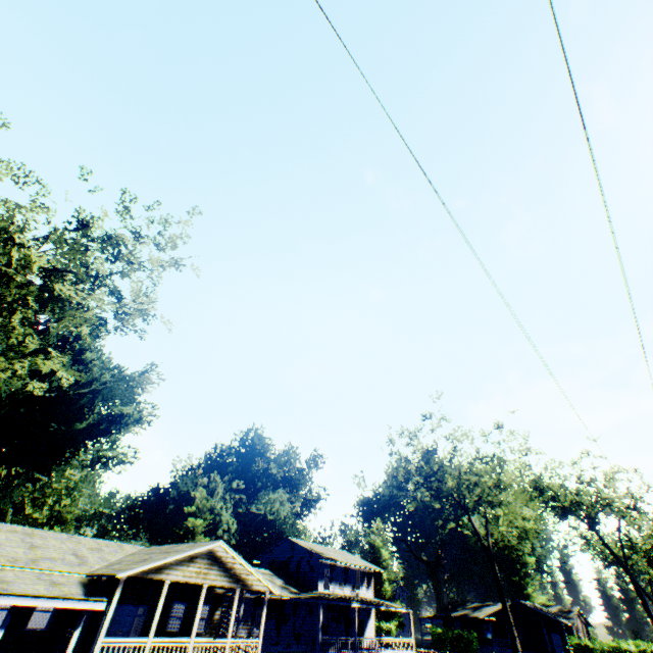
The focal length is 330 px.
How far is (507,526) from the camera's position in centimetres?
3709

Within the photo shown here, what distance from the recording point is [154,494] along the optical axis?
5222cm

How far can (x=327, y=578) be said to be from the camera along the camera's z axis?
3625 cm

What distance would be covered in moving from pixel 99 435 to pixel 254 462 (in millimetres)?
25802

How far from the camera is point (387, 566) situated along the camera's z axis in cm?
6228

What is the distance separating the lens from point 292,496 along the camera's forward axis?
54469mm

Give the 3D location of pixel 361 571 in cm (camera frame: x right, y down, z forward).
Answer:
(432, 3011, 4006)

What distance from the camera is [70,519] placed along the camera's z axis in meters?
64.2

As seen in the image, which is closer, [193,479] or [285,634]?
[285,634]

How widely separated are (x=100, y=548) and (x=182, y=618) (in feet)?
24.7

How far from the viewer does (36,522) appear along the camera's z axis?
62156 mm

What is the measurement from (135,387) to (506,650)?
66.2 metres

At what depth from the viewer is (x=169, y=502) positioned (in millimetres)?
51094

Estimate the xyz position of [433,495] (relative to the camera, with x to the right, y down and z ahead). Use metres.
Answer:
(12.49, 19.78, 38.25)

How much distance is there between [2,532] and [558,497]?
68.2 metres

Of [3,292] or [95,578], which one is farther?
[95,578]

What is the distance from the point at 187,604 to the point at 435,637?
44669mm

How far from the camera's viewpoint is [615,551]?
2083 inches

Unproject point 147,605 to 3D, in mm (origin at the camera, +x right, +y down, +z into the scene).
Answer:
(-11234, 17508, 20484)

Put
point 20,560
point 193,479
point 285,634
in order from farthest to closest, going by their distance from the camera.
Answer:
point 193,479 > point 285,634 > point 20,560

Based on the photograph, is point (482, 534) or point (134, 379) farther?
point (134, 379)

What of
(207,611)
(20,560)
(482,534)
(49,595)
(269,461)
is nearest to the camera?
(49,595)

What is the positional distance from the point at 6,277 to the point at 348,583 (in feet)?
142
